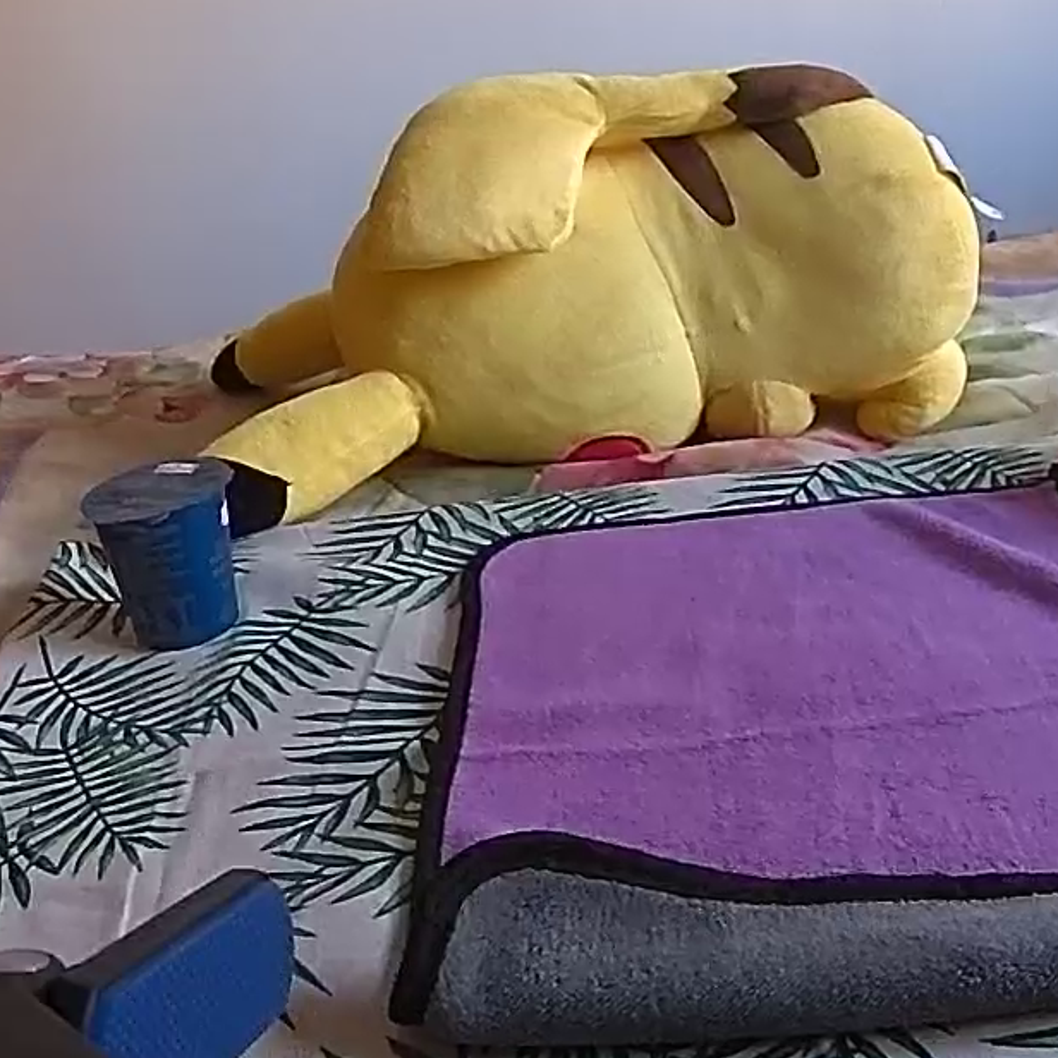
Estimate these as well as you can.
Suppose the blue cup is to be moved into the yellow plush toy's column of the photo. Is the needed shift toward the left?
Answer:
no
In a smallest-to-largest lineup, would putting the blue cup before the yellow plush toy be a mistake?
Answer:
no
Which would less easily pass through a narrow gap, the blue cup or the yellow plush toy?
Answer:
the yellow plush toy
Suppose a caption reads 'the yellow plush toy appears on the right side of the blue cup'. Is the caption correct?
Answer:
yes
If the photo is trimmed a little at a time from the bottom, which of the blue cup or the yellow plush toy gets cut off first?
Answer:
the blue cup
If the items were numbered upward starting from the bottom of the picture, which of the yellow plush toy or the blue cup gets the larger number?
Answer:
the yellow plush toy
